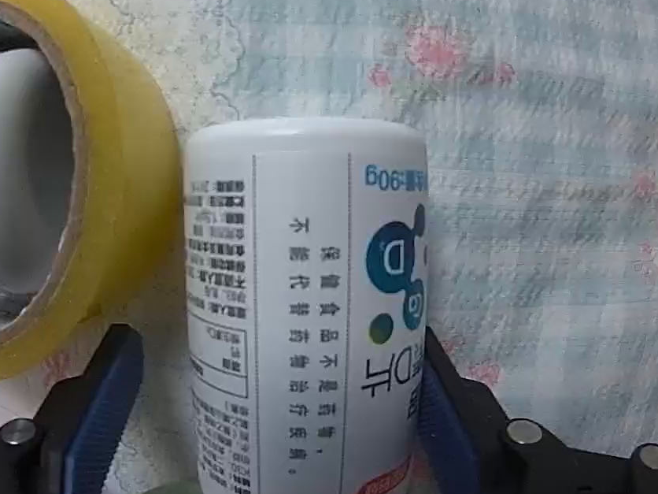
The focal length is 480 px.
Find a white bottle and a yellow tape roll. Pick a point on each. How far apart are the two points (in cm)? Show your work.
White bottle: at (307, 215), depth ≈ 7.4 cm
Yellow tape roll: at (123, 211), depth ≈ 8.6 cm
Difference across the image ≈ 3.2 cm
Depth difference = 8.6 - 7.4 = 1.2 cm
Distance = sqrt(difference across the image^2 + depth difference^2) = sqrt(3.2^2 + 1.2^2) = 3.4 cm
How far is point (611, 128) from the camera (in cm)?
10.7
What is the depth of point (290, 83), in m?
0.115
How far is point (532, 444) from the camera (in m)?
0.069
